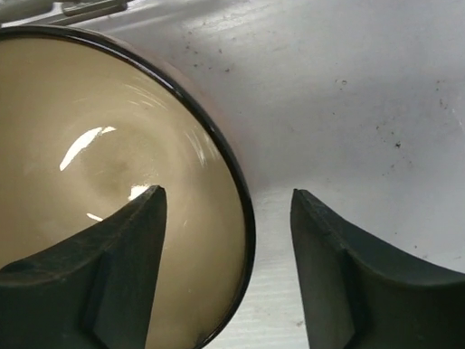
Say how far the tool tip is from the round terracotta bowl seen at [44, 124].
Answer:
Straight-line range from the fingertips to the round terracotta bowl seen at [44, 124]: 84 mm.
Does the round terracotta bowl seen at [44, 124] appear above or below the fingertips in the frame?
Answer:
The round terracotta bowl seen at [44, 124] appears above the fingertips in the frame.
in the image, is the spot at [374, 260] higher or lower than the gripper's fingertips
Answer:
In the image, the spot at [374, 260] appears lower than the gripper's fingertips.
